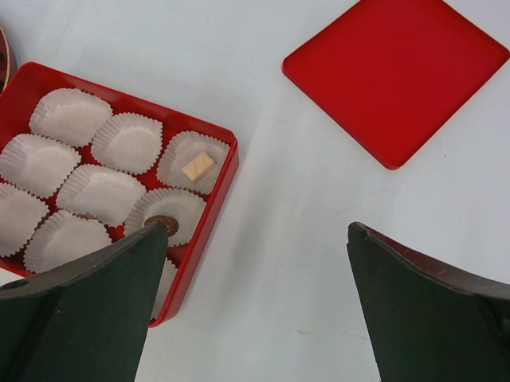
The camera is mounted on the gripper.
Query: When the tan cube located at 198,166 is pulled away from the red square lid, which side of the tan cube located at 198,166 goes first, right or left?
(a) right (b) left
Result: b
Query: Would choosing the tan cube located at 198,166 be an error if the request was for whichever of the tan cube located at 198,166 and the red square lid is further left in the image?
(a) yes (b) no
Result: b
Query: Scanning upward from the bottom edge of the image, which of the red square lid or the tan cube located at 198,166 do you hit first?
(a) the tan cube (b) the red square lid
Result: a
